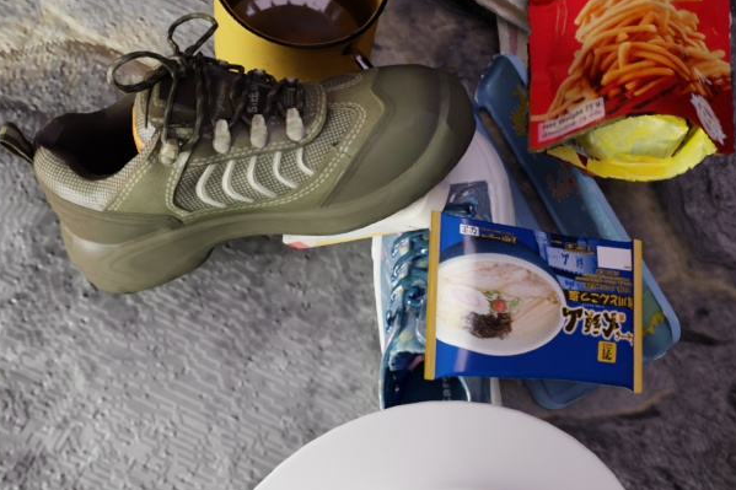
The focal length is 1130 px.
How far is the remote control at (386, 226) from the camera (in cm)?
64.2
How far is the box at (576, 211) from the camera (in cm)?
68.1
